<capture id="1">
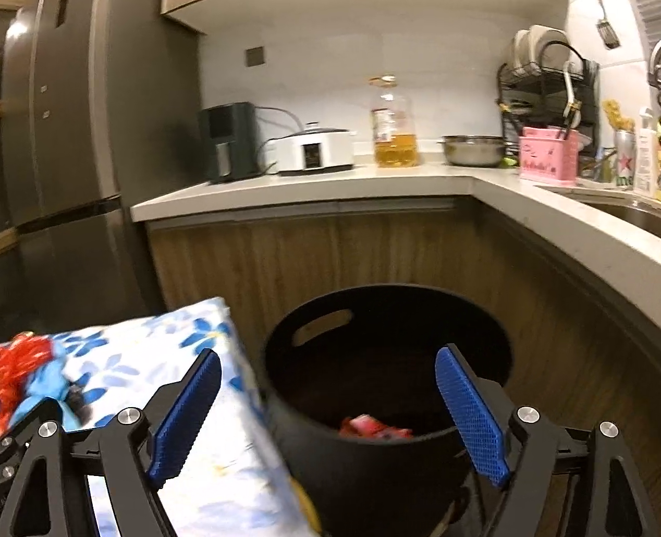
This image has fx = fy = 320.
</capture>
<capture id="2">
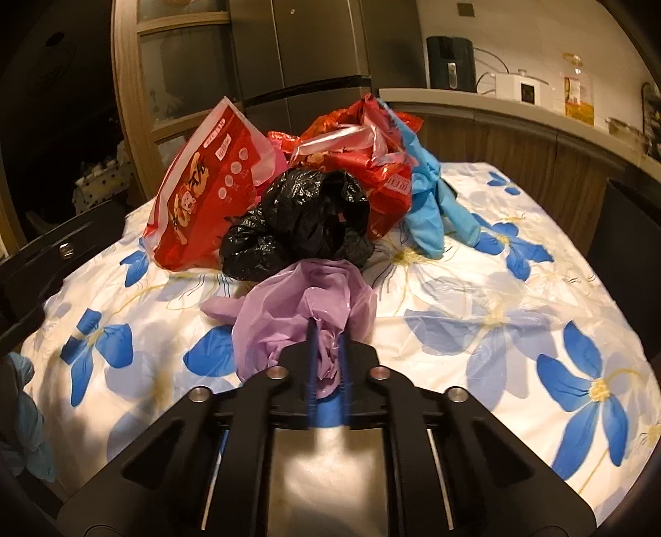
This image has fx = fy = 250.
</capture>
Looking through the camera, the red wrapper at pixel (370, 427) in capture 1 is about 377 mm away.
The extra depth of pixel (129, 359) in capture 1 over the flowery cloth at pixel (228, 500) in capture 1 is 183 mm.
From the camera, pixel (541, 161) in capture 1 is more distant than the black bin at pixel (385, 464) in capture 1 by 427 mm.
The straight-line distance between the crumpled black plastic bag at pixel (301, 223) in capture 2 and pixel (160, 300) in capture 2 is 134 mm.
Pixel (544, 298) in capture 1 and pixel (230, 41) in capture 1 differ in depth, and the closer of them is pixel (544, 298) in capture 1.
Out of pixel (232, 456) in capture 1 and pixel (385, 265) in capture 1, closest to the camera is pixel (232, 456) in capture 1.
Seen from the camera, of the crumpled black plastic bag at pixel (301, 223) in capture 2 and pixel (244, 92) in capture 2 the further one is pixel (244, 92) in capture 2.
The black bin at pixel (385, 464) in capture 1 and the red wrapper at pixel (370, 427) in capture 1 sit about 224 mm from each other.
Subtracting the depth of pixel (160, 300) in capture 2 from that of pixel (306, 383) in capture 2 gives -86 mm.
